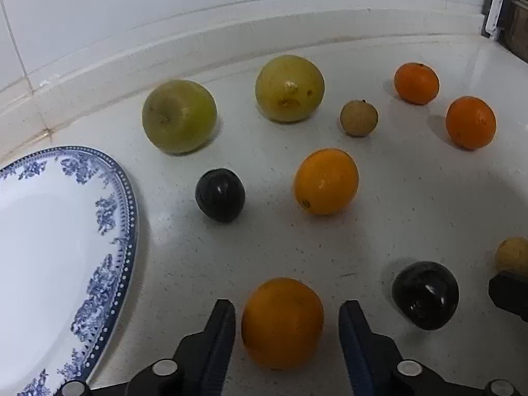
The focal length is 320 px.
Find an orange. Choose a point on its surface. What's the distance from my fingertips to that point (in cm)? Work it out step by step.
Where the fingertips would meet: at (285, 310), depth: about 13.1 cm
Orange: at (283, 318), depth: about 10.4 cm
Ahead = object depth - fingertip depth = 10.4 - 13.1 = -2.7 cm
Right of the fingertips: about -0.1 cm
Down from the fingertips: about -0.4 cm
Distance = sqrt(ahead^2 + right^2 + down^2) = sqrt((-2.7)^2 + (-0.1)^2 + (-0.4)^2) = 2.7 cm
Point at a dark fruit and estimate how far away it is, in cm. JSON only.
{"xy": [424, 290], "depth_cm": 11.7}
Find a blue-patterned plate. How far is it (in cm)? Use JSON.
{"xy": [23, 281], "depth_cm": 13.4}
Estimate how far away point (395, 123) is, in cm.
22.6
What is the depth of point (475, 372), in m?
0.113
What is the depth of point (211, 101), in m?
0.185
